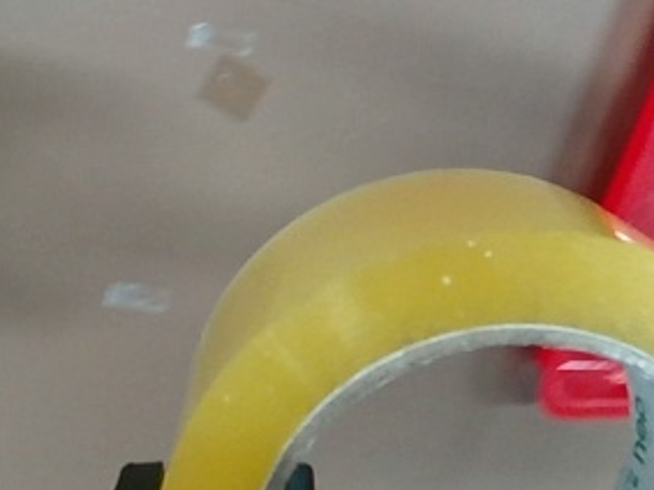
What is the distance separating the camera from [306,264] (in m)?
0.14

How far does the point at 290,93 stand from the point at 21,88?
0.13 meters

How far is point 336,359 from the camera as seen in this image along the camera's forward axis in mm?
131

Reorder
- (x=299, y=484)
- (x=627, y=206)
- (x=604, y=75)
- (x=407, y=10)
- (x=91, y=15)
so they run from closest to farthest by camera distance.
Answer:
(x=299, y=484)
(x=91, y=15)
(x=407, y=10)
(x=604, y=75)
(x=627, y=206)

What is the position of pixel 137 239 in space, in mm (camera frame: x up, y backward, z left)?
(3, -425, 91)

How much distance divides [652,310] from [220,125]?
312mm

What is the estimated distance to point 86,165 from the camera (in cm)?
39.4

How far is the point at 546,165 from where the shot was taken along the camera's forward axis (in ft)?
1.81

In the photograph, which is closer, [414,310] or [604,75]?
[414,310]

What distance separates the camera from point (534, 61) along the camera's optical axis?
0.51 m

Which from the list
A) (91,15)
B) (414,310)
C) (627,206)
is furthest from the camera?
(627,206)

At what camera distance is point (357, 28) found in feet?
1.44

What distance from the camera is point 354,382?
5.21 inches

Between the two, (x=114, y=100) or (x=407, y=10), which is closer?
(x=114, y=100)

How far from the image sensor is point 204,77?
1.331ft

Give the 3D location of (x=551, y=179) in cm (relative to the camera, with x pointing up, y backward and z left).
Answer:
(4.1, -55.9, -13.7)

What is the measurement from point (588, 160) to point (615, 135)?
0.081ft

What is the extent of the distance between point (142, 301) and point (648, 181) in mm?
351

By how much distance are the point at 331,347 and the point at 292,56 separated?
0.31 metres

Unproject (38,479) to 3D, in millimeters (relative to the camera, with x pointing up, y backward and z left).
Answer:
(-119, -457, 148)

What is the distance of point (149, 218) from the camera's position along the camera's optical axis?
42.3cm

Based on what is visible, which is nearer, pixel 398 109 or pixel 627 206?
pixel 398 109

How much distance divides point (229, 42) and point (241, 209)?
0.286ft
